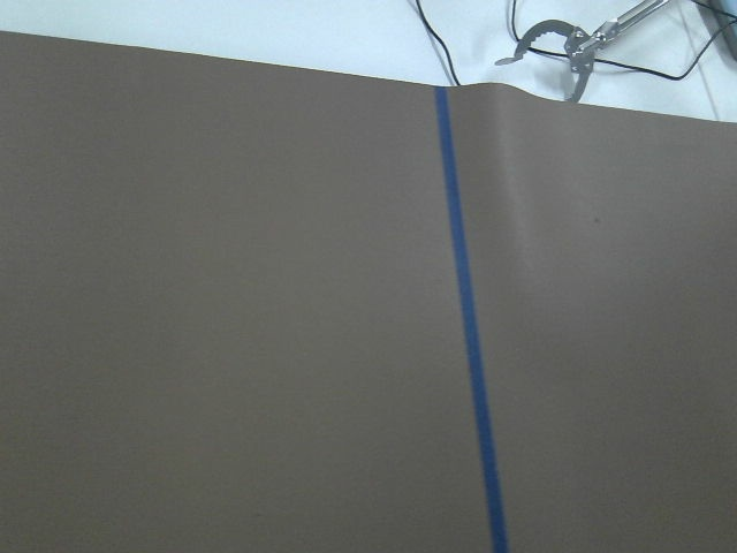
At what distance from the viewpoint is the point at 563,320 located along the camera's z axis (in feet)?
1.262

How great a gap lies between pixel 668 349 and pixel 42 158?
45.6 centimetres

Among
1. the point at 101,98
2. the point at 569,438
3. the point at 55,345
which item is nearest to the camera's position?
the point at 55,345

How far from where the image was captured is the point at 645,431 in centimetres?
36.5

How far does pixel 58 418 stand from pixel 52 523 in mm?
55

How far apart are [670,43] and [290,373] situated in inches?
26.69

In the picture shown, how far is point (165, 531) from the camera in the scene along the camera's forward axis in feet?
0.949

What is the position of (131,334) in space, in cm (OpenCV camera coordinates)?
(-14.3, 3.3, 32.3)

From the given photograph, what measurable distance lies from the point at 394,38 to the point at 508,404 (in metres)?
0.454

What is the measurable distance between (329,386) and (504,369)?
12.0 centimetres

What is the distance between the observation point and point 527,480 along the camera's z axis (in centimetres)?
33.7

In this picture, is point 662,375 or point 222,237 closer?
point 222,237

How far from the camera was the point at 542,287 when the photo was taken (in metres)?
0.392

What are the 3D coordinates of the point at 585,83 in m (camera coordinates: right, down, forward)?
(0.252, -0.228, 0.622)

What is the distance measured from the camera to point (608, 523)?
0.336 meters

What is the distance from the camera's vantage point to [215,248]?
1.156 ft

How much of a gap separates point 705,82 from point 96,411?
0.766 meters

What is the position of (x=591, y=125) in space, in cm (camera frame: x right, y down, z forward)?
(19.2, -13.3, 46.2)

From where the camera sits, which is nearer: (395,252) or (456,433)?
(456,433)

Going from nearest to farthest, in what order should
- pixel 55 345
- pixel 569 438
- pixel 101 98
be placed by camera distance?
pixel 55 345 → pixel 569 438 → pixel 101 98

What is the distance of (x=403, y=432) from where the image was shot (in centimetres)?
33.2

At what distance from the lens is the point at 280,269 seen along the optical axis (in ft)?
1.168

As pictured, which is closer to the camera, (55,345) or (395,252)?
(55,345)
